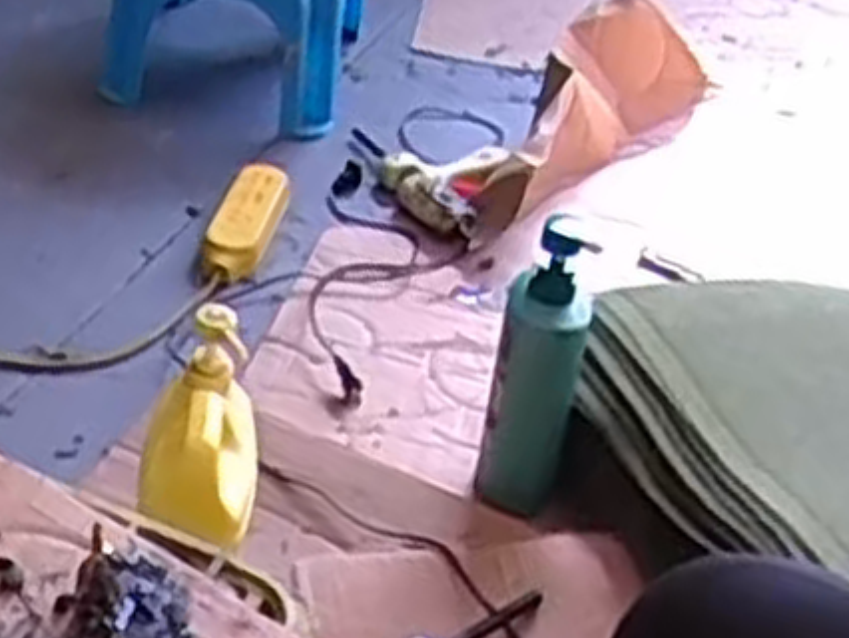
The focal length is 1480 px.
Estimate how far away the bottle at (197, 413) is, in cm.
97.2
